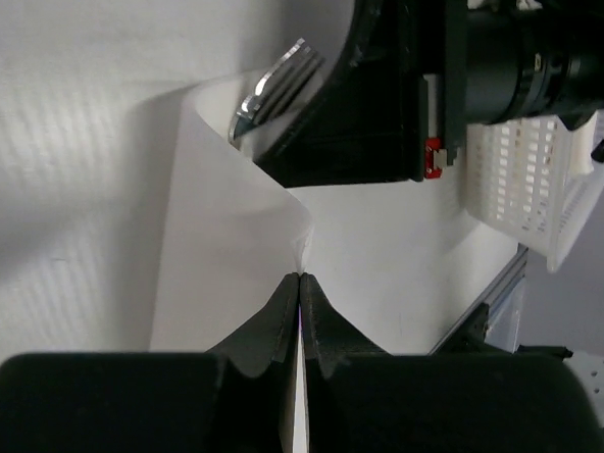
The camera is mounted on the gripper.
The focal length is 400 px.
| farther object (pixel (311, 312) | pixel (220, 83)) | pixel (220, 83) |
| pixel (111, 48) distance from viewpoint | 159 millimetres |
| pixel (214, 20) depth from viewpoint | 189 millimetres |
